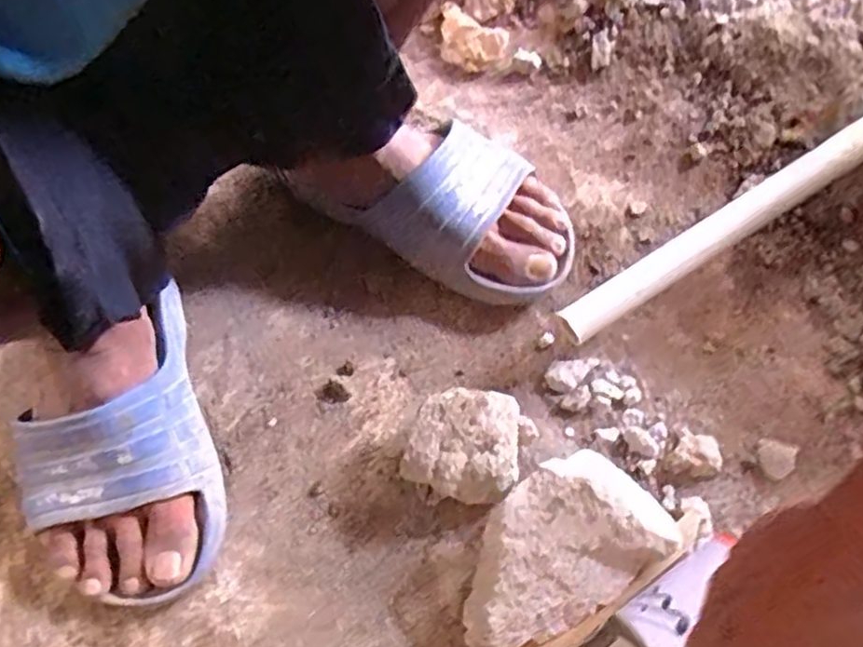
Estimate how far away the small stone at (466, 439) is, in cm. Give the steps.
Edge pixels: (403, 446), (519, 445)
Physical size: about 7.5 cm
Apparent size = sqrt((519 - 403)^2 + (446 - 445)^2) = 116 px
Focal length: about 710 px
Distance = focal length * physical size / apparent size = 710 * 7.5 / 116 = 45.9 cm
